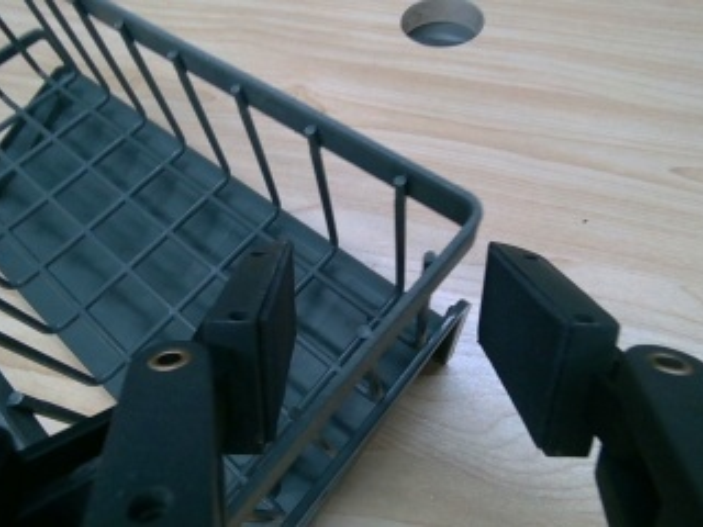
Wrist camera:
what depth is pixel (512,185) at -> Around 22.1 centimeters
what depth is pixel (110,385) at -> Around 19.1 centimeters
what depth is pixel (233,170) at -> Around 24.2 centimeters
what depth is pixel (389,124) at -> Around 24.7 centimeters
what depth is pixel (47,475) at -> Around 6.3 centimeters
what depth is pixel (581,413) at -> Around 7.9 centimeters
